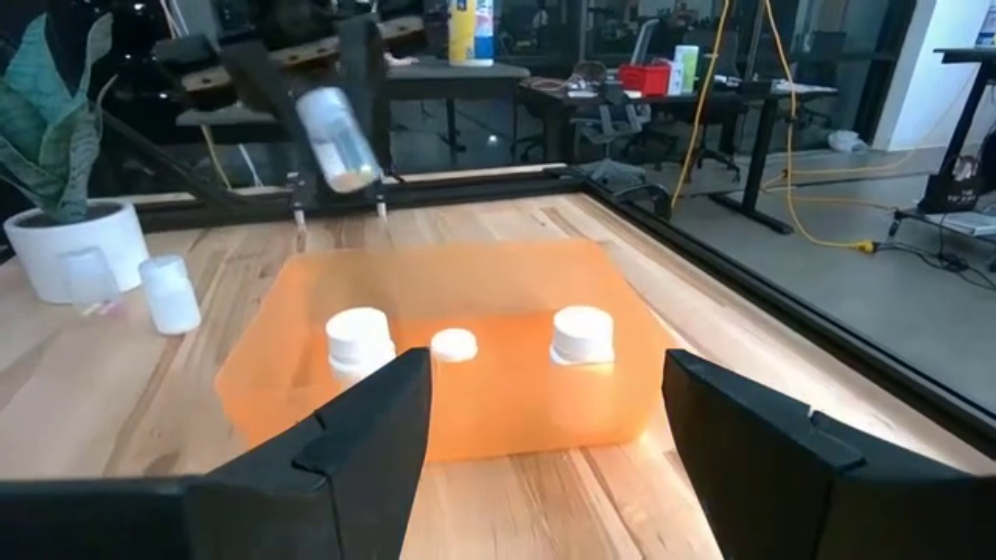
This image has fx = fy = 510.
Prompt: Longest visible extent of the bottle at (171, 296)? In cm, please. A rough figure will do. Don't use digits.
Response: seven centimetres

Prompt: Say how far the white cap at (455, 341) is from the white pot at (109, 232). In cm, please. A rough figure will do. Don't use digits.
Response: thirty-nine centimetres

